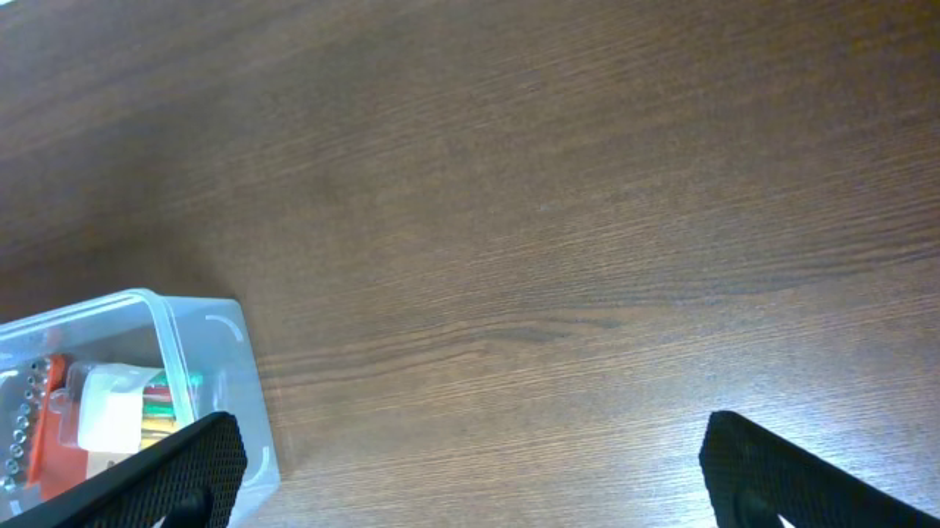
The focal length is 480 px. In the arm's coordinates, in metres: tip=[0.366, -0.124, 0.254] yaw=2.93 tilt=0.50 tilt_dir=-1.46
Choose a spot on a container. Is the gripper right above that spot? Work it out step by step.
Container: pixel (178, 335)
Going straight down, the gripper lands at: (528, 325)
Offset right in the image ≈ -0.226 m
Offset up in the image ≈ -0.005 m
Image right, in the arm's axes = (cos(yaw), sin(yaw)) = (cos(2.93), sin(2.93)) = (-0.978, 0.210)
Image up, in the arm's axes = (-sin(yaw), cos(yaw)) = (-0.210, -0.978)
Move = offset right * image right + offset up * image up = -0.226 * (-0.978, 0.210) + (-0.005) * (-0.210, -0.978) = (0.222, -0.043) m
New position = tip + move = (0.366, -0.124) + (0.222, -0.043) = (0.588, -0.167) m
Length of the move = sqrt(0.222^2 + (-0.043)^2) = 0.226 m
Lined up (within 0.02 m)? 0.226 >= 0.02, so no
